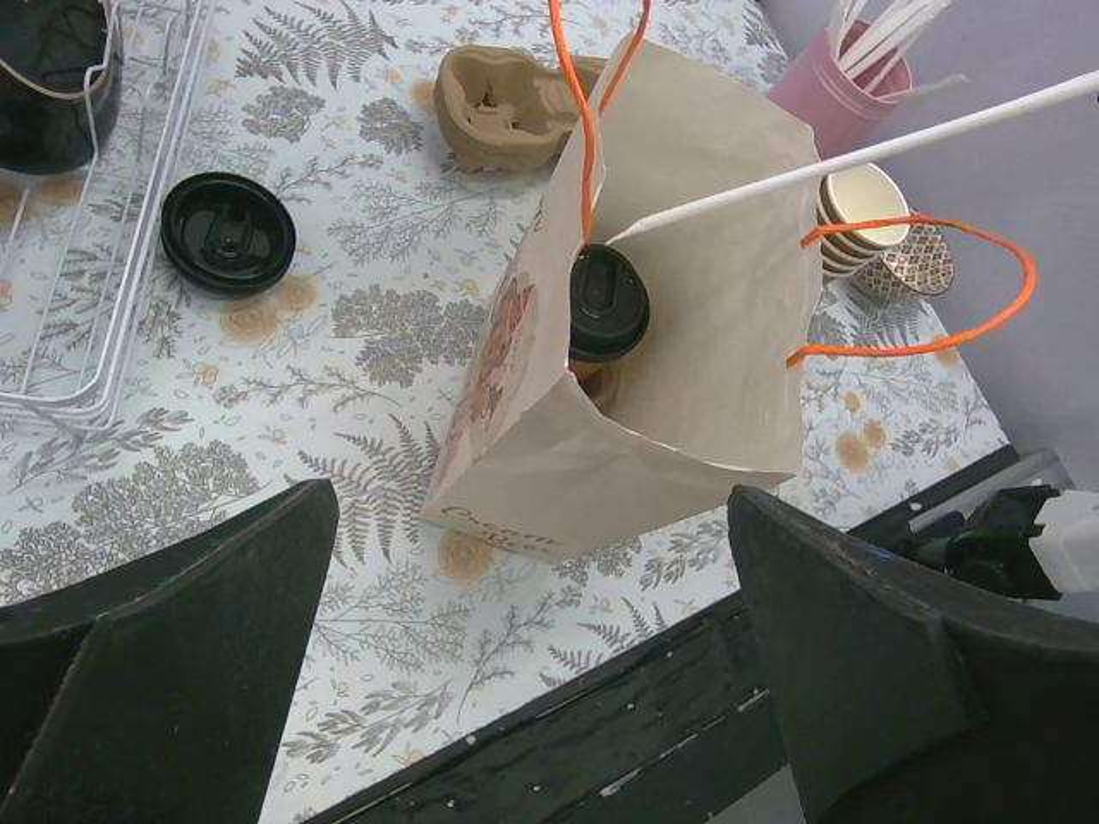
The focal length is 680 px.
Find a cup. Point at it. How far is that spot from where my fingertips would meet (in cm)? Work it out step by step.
Where the fingertips would meet: pixel (529, 499), depth ≈ 14.9 cm
Cup: pixel (842, 112), depth ≈ 62.8 cm
Forward = object depth - fingertip depth = 62.8 - 14.9 = 47.9 cm
Right of the fingertips ≈ 29.0 cm
Down from the fingertips ≈ -30.6 cm
Straight-line distance = √(forward² + right² + down²) = √(47.9² + 29.0² + (-30.6)²) = 63.8 cm
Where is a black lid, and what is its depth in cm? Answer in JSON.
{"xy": [227, 230], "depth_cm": 49.4}
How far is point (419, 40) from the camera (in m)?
0.65
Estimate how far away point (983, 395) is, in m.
0.81
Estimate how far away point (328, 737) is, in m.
0.43
